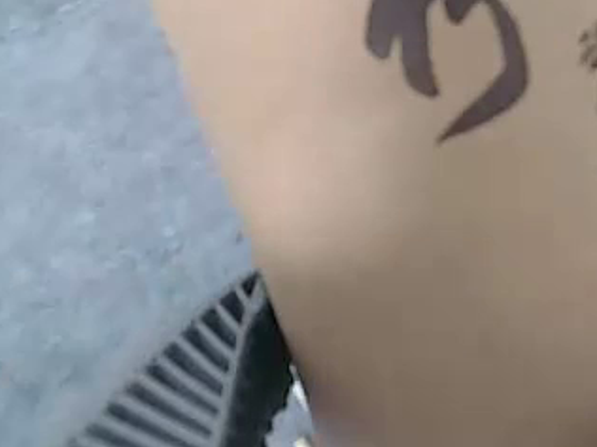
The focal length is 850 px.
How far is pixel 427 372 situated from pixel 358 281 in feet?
0.039

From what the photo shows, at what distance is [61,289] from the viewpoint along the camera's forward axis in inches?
12.49

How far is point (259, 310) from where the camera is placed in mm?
116

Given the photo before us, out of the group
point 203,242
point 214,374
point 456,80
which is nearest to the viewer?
point 456,80

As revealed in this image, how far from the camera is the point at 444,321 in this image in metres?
0.087

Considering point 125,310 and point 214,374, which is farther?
point 125,310

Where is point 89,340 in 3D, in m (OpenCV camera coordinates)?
(-0.073, 0.041, 0.314)

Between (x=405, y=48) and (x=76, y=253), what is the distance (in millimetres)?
257

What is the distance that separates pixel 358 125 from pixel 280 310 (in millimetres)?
31

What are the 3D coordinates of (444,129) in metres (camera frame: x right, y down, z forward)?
(0.014, -0.009, 0.079)

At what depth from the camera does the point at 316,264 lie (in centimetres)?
9.2

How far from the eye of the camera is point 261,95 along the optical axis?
0.085m

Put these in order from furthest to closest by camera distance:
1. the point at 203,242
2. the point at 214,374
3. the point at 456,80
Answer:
the point at 203,242
the point at 214,374
the point at 456,80

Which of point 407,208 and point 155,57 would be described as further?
point 155,57

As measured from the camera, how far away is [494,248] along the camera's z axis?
83 mm

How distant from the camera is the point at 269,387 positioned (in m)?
0.114

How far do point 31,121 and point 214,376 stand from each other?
0.244m

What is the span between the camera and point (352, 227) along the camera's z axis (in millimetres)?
86

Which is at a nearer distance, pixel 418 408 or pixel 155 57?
pixel 418 408

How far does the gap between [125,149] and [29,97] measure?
4.4 centimetres

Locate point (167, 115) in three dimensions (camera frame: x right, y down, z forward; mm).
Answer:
(-47, -39, 309)

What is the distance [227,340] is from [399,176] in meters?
0.039

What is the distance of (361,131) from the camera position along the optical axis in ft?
0.266
